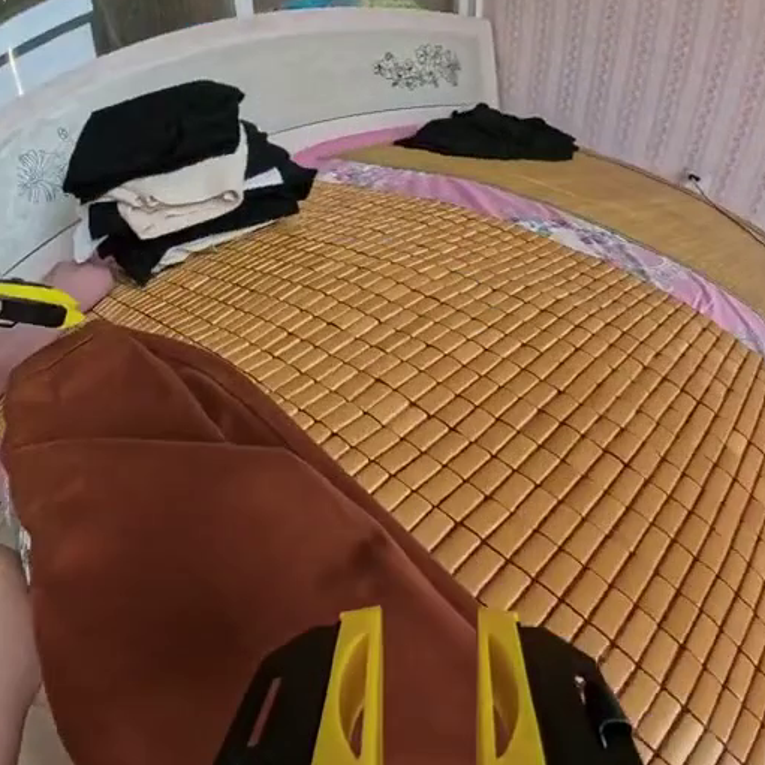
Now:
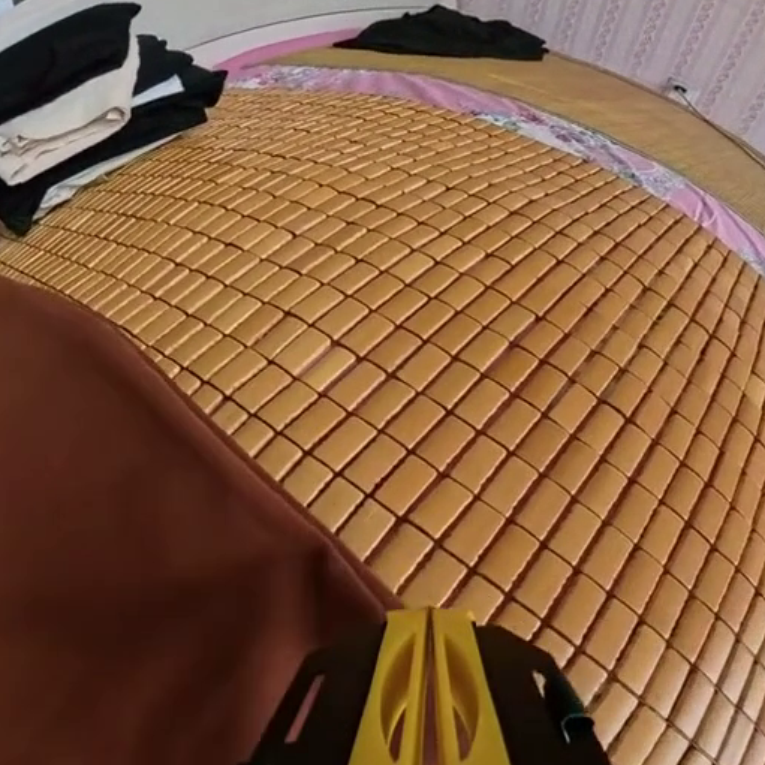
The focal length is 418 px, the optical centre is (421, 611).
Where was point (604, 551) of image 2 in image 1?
[605, 555]
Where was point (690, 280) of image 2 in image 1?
[684, 358]
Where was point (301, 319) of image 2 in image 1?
[387, 385]
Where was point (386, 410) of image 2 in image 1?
[450, 453]
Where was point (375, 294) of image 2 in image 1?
[440, 371]
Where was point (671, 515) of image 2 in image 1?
[660, 533]
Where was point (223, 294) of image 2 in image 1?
[328, 361]
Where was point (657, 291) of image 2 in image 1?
[654, 369]
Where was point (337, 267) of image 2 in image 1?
[412, 349]
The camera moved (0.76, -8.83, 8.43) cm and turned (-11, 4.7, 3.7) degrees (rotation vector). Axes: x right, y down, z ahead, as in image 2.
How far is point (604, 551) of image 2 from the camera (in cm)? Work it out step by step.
In image 1: (605, 555)
Lens distortion: too large to triangulate
Depth by eye ≈ 26.8 cm
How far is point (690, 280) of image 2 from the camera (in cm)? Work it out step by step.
In image 1: (684, 358)
Lens distortion: too large to triangulate
Depth by eye ≈ 31.5 cm
